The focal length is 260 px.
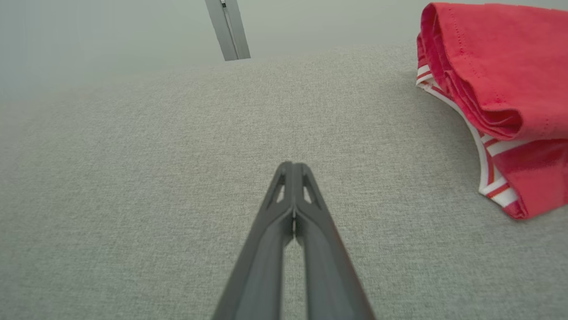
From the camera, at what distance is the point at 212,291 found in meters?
0.159

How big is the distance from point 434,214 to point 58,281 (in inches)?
10.33

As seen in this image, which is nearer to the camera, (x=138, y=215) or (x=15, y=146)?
(x=138, y=215)

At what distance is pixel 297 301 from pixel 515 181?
5.94 inches

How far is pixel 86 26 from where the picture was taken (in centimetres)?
66.4

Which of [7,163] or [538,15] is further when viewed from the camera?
[7,163]

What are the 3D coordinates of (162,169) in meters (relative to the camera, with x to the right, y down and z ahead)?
(-0.110, 0.009, 0.233)

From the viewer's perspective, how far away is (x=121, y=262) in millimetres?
180

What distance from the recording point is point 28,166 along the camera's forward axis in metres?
0.278

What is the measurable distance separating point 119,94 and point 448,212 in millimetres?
431

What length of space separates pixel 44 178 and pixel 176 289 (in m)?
0.209

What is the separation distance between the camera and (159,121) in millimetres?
290

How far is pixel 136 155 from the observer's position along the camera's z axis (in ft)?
0.834

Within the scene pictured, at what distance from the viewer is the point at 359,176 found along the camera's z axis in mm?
196

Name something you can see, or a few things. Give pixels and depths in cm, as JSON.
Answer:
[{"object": "garment", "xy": [525, 92], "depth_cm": 16.4}]

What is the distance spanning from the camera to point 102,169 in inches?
9.73

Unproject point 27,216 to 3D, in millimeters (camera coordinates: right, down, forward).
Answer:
(-229, 51, 223)

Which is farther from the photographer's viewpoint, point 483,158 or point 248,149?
point 248,149
